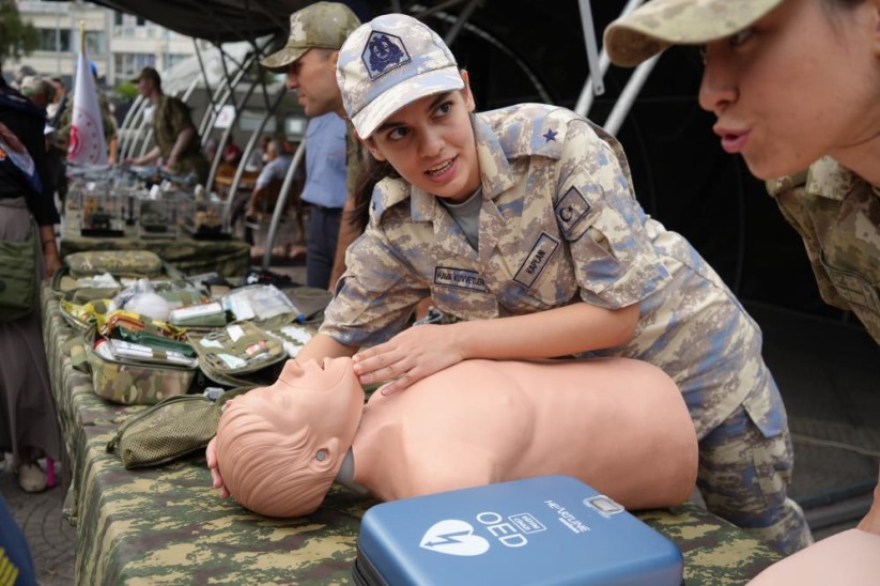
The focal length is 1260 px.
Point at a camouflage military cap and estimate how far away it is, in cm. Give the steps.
Position in the image: (391, 68)
Endpoints: (342, 96), (443, 42)
Apparent size = √((443 − 342)² + (96 − 42)²) = 115 px
Physical size ≈ 16.3 cm
Distance = focal length × physical size / apparent size = 1260 × 16.3 / 115 = 178.6 cm
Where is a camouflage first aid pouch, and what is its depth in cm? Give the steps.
Position in the image: (133, 374)
Endpoints: (71, 356), (187, 389)
Apparent size = √((187 − 71)² + (389 − 356)²) = 121 px
Physical size ≈ 22.1 cm
Distance = focal length × physical size / apparent size = 1260 × 22.1 / 121 = 230.1 cm
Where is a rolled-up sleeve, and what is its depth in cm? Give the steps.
Position in the image: (605, 224)
Endpoints: (573, 121), (627, 305)
Apparent size = √((627 − 573)² + (305 − 121)²) = 192 px
Physical size ≈ 28.0 cm
Distance = focal length × physical size / apparent size = 1260 × 28.0 / 192 = 183.8 cm
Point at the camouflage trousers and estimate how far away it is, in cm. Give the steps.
Position in the image: (752, 482)
Endpoints: (719, 426), (793, 552)
Apparent size = √((793 − 719)² + (552 − 426)²) = 146 px
Physical size ≈ 23.7 cm
Distance = focal length × physical size / apparent size = 1260 × 23.7 / 146 = 204.5 cm
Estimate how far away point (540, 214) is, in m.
1.87
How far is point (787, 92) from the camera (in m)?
1.28
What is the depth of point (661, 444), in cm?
183.9
